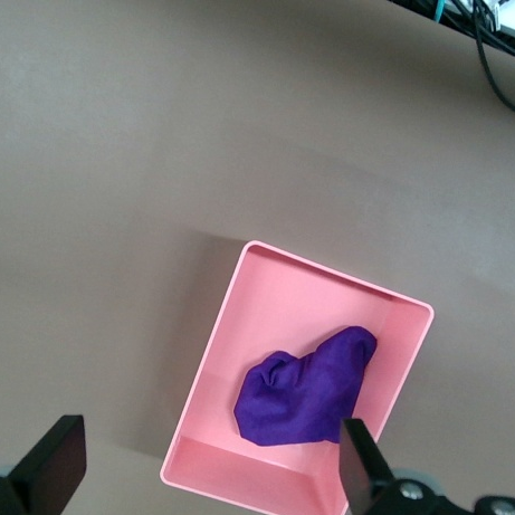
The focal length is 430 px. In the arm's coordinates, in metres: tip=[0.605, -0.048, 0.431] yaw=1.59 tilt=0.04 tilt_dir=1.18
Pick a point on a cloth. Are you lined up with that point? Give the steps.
Cloth: at (294, 401)
Spot straight below the gripper: (224, 272)
Offset right in the image ≈ 0.091 m
Offset up in the image ≈ -0.173 m
Image right, in the arm's axes = (cos(yaw), sin(yaw)) = (cos(1.59), sin(1.59)) = (-0.019, 1.000)
Image up, in the arm's axes = (-sin(yaw), cos(yaw)) = (-1.000, -0.019)
Move = offset right × image right + offset up × image up = 0.091 × (-0.019, 1.000) + (-0.173) × (-1.000, -0.019) = (0.171, 0.094) m
Goal = tip + move = (0.605, -0.048) + (0.171, 0.094) = (0.776, 0.046) m
Length of the move = √(0.171² + 0.094²) = 0.195 m
Lined up (within 0.02 m)? 0.195 ≥ 0.02, so no
